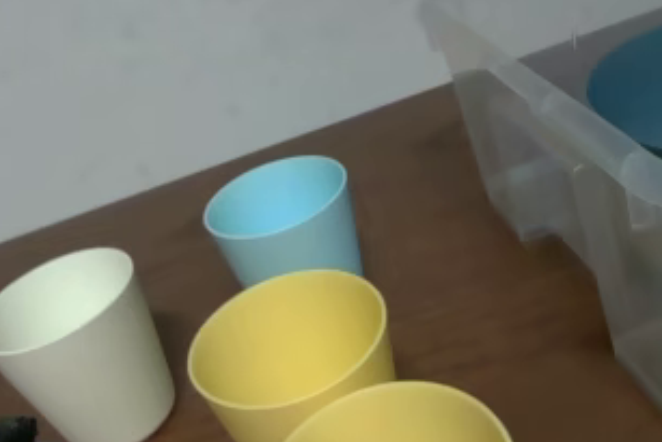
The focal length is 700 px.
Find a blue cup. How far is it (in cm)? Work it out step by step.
Location: (281, 197)
Edge pixels: (214, 234), (350, 212)
Size in the image = √((350 - 214)² + (234 - 212)²) = 138 px
Physical size ≈ 7.2 cm
Distance = focal length · physical size / size in the image = 700 · 7.2 / 138 = 36.5 cm
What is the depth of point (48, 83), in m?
0.563
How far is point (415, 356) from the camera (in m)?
0.357
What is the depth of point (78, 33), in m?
0.552
